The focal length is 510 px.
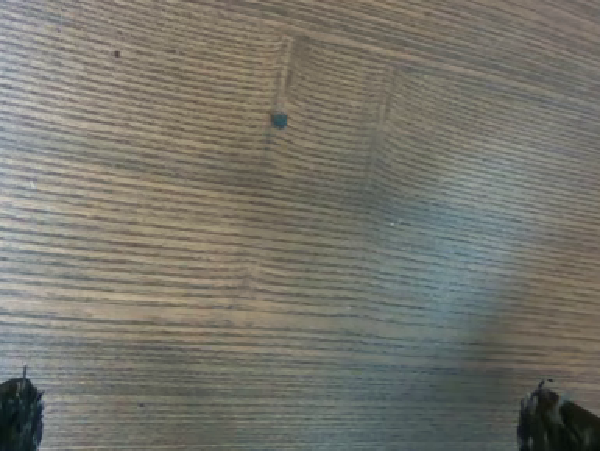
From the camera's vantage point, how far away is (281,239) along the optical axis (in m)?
0.164

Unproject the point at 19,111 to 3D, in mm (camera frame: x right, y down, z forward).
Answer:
(-76, -31, 135)

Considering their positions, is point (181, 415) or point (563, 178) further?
point (563, 178)

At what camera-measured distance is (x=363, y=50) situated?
16.7cm

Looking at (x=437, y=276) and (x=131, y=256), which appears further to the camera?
(x=437, y=276)

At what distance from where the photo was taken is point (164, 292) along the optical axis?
0.153 meters

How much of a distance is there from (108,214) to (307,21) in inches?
3.36

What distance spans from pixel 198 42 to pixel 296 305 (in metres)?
0.088

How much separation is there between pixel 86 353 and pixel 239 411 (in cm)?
5.2

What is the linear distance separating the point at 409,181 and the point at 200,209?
0.073m

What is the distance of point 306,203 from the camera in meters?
0.166

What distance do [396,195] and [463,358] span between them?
70 millimetres

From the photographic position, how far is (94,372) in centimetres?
14.9

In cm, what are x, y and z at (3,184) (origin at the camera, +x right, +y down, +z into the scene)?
(-8.1, -1.1, 13.5)

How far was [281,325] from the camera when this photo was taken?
0.168 meters

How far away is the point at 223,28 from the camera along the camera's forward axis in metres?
0.151

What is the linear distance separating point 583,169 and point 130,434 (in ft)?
0.641

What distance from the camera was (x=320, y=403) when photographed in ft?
0.577

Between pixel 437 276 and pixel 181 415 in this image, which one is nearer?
pixel 181 415

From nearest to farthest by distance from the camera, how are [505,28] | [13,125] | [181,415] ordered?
[13,125]
[181,415]
[505,28]

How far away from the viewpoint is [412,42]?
0.173 metres

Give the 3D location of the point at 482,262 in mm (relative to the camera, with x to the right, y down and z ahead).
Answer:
(69, 14, 193)

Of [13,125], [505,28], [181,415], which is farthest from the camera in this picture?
[505,28]
